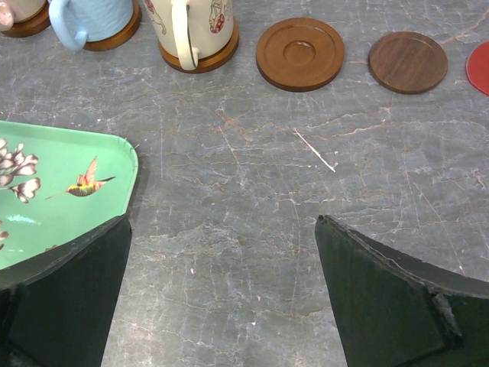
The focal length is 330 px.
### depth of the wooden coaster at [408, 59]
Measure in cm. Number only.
39.6

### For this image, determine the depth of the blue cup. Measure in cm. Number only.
41.9

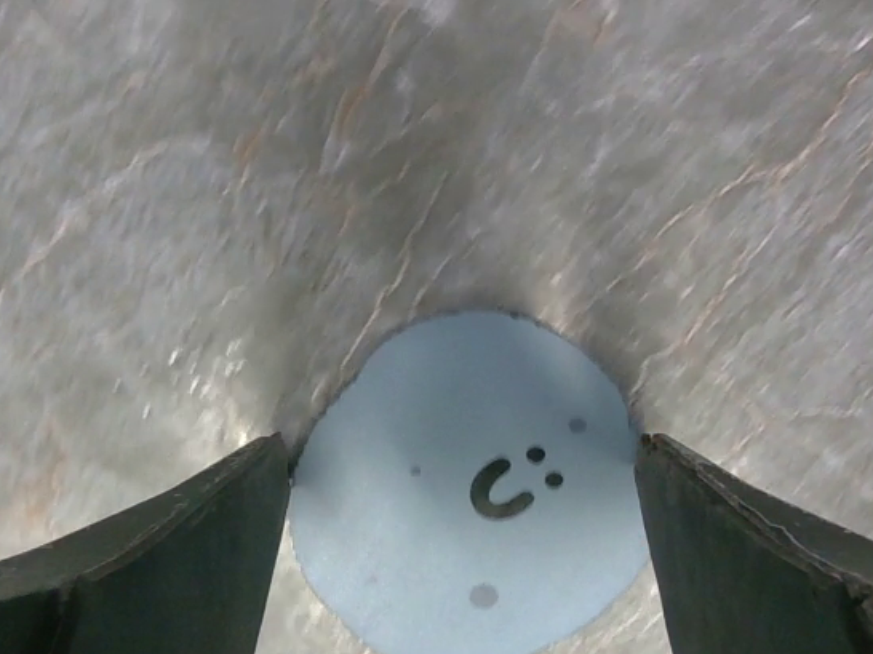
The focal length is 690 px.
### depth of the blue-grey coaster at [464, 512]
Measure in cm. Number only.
15.7

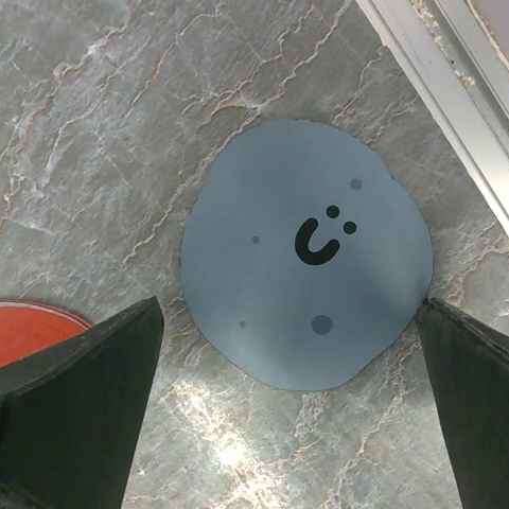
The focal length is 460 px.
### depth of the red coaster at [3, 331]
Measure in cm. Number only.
16.5

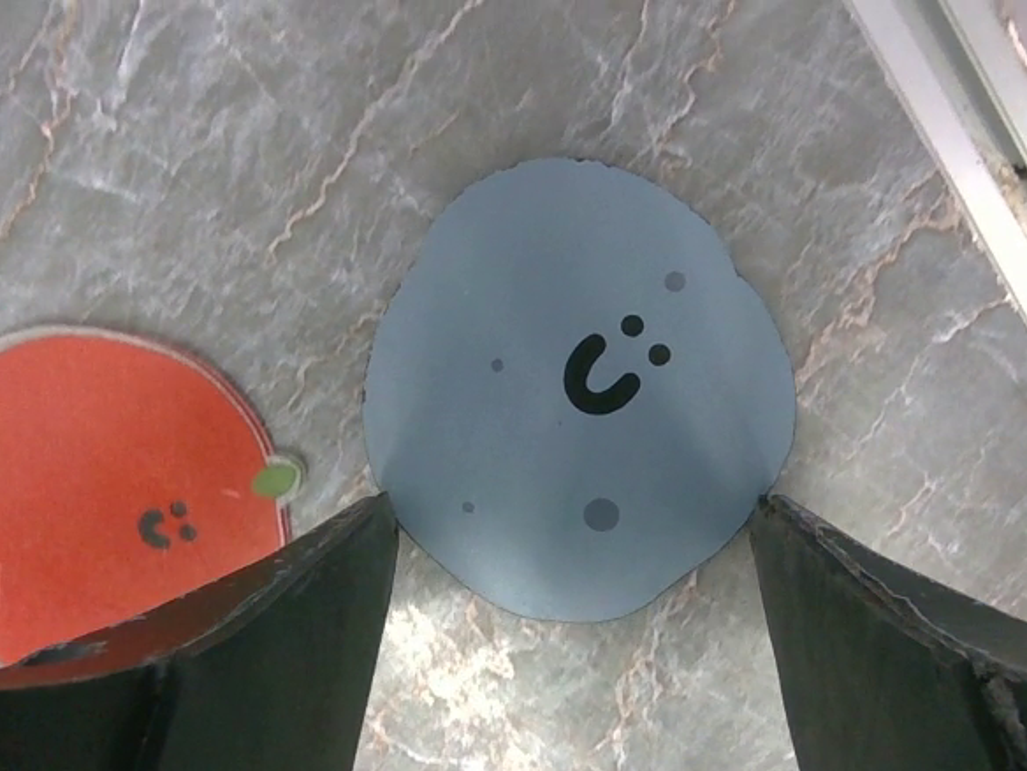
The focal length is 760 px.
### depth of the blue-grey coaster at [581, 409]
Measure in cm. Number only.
14.6

